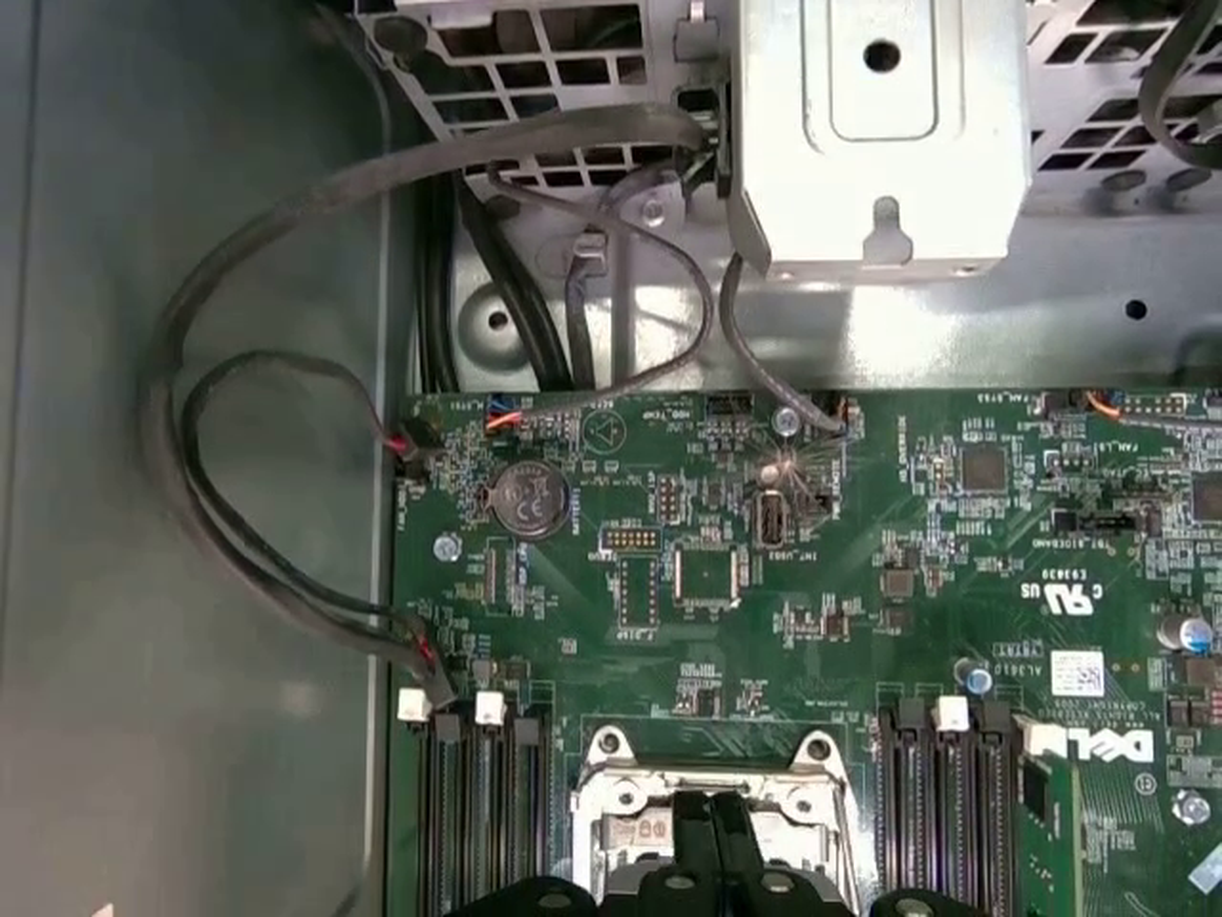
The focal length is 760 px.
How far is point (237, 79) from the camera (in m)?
0.147
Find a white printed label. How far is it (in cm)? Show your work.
Position in the image: (1079, 677)
Edge pixels: (1051, 674), (1104, 674)
Apparent size = 1104 - 1051 = 53 px
Real size ~ 1.4 cm
Distance from the camera = focal length * real size / apparent size = 760 * 1.4 / 53 = 20.1 cm
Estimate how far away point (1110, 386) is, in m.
0.212
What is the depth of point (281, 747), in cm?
16.3
